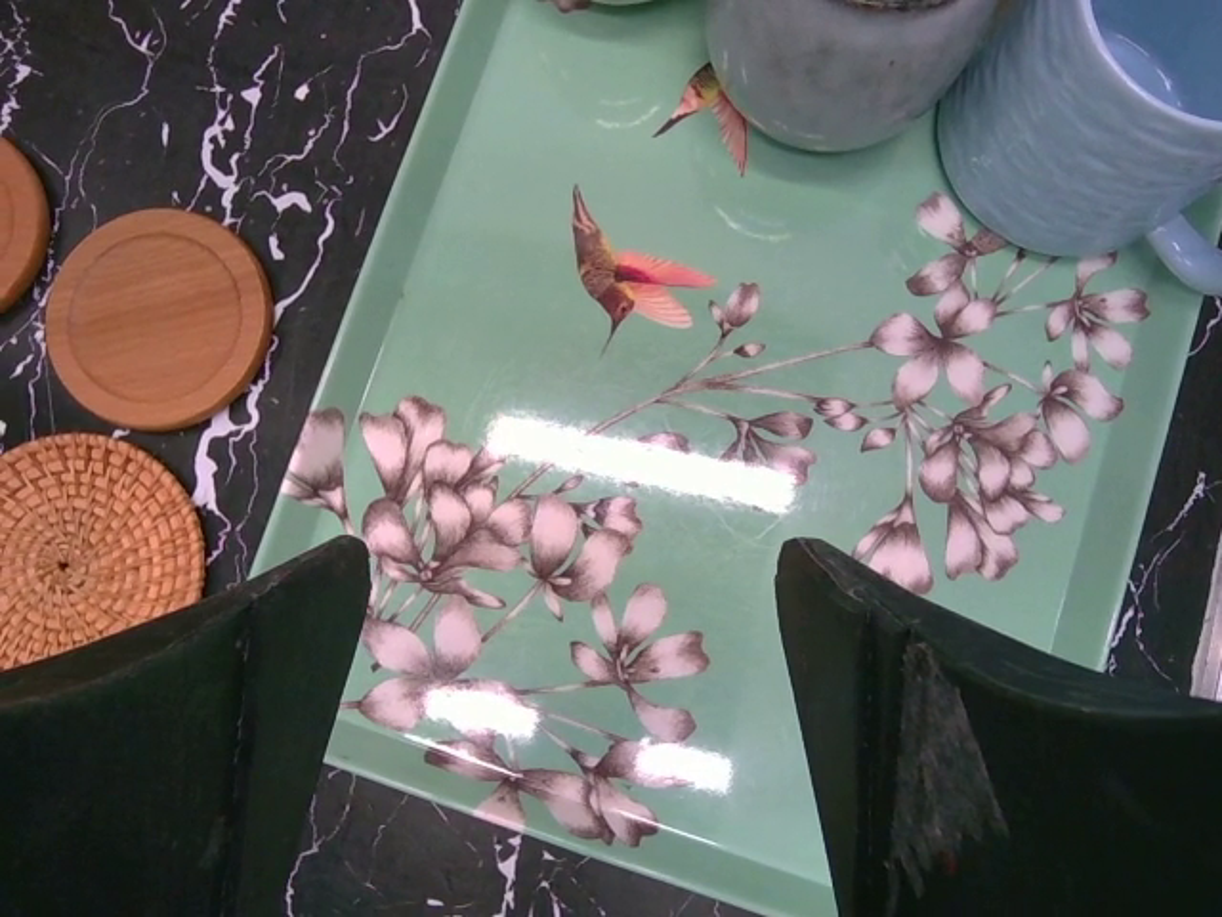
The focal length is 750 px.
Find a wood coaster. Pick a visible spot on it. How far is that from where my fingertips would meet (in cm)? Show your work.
Where the fingertips would meet: pixel (571, 550), depth ≈ 14.9 cm
Wood coaster: pixel (159, 310), depth ≈ 29.7 cm
Ahead = object depth − fingertip depth = 29.7 − 14.9 = 14.8 cm
Right of the fingertips ≈ -17.2 cm
Down from the fingertips ≈ -7.9 cm
Distance = √(ahead² + right² + down²) = √(14.8² + (-17.2)² + (-7.9)²) = 24.0 cm
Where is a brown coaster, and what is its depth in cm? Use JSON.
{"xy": [100, 526], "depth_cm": 29.0}
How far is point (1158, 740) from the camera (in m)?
0.050
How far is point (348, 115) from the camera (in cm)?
31.1
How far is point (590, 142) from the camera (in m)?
0.304
